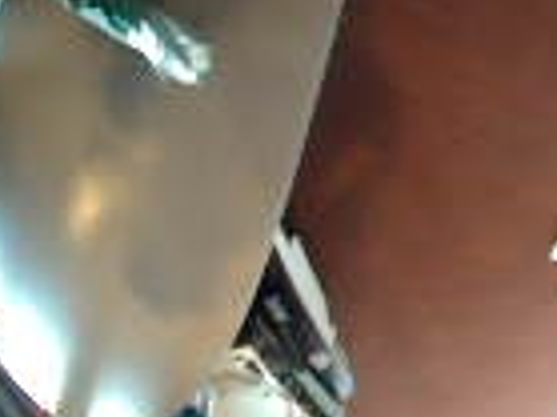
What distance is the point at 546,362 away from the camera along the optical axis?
133.2cm

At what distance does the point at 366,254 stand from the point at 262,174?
1.000 m

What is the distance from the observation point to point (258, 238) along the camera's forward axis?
0.202 metres

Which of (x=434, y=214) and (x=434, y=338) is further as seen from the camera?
(x=434, y=338)

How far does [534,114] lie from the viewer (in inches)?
32.15

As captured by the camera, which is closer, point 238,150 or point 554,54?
point 238,150

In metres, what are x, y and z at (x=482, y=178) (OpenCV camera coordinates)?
(0.734, -0.110, 0.949)

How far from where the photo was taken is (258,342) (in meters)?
0.376

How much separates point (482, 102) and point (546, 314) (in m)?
1.315

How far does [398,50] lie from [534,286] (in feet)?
4.310

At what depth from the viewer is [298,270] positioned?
2.941 ft

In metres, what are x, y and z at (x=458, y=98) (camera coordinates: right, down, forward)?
(0.567, -0.386, 0.862)

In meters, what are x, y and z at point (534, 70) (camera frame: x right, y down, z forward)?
(0.868, -0.541, 0.758)

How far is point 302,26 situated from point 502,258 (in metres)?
1.341

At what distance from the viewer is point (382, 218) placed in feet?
3.463

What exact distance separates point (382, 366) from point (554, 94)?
1484 mm

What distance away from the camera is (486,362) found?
1321 mm

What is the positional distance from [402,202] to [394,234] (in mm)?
129

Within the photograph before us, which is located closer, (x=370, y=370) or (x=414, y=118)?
(x=414, y=118)

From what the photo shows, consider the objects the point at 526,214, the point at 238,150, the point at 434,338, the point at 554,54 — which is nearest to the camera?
the point at 238,150

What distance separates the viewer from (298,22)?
153 millimetres

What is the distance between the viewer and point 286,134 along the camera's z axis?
176mm

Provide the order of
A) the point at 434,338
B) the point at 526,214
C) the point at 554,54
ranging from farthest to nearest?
the point at 434,338
the point at 526,214
the point at 554,54
